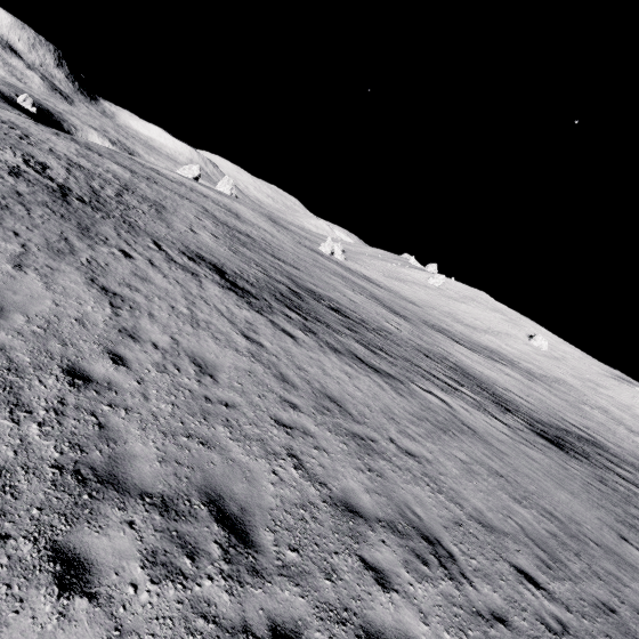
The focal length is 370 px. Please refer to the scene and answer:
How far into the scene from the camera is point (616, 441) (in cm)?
3699

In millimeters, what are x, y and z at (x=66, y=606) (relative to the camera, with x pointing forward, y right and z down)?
(3300, -2278, 2569)

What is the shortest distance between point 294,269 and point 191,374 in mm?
26268

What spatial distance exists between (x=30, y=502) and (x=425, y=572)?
5803mm

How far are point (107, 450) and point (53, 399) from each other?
3.92 feet

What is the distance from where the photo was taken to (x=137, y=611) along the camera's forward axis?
358cm

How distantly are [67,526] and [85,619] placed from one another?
3.10ft

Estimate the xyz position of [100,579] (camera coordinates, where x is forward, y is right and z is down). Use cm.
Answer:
(363, -217, 255)

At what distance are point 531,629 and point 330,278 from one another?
117ft

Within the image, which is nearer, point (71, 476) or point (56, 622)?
point (56, 622)

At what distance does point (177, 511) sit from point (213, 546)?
2.08 feet

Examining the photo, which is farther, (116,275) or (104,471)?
(116,275)

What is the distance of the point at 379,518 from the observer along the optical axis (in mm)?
6914

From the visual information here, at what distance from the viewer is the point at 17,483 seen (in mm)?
3964

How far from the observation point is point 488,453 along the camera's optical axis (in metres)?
13.8

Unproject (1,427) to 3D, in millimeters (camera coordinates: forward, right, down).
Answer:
(4428, -3972, 1340)

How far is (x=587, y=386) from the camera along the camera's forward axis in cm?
6201

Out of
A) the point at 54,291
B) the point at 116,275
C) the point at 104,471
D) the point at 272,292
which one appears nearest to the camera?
the point at 104,471

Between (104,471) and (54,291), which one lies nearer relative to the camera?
(104,471)

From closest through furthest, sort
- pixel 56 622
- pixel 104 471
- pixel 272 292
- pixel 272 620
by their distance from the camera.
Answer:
pixel 56 622 < pixel 272 620 < pixel 104 471 < pixel 272 292

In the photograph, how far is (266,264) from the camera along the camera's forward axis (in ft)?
91.3

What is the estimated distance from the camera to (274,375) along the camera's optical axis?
33.1ft

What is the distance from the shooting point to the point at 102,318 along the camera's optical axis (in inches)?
313
